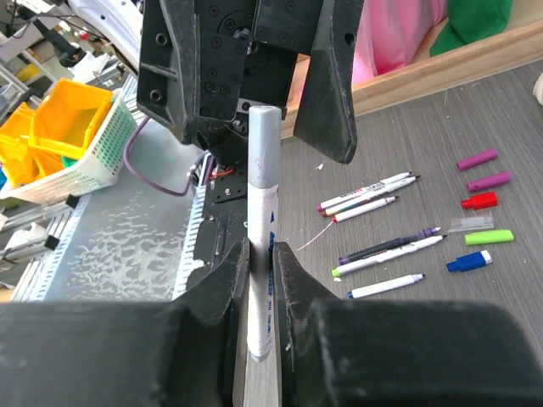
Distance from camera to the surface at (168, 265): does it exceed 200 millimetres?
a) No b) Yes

b

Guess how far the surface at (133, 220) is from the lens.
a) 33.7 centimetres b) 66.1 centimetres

b

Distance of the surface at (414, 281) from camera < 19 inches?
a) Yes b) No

a

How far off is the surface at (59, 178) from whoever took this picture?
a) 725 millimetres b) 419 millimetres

a

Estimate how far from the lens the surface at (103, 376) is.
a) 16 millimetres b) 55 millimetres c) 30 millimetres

c

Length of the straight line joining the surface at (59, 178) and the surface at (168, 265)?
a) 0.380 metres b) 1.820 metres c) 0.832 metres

a

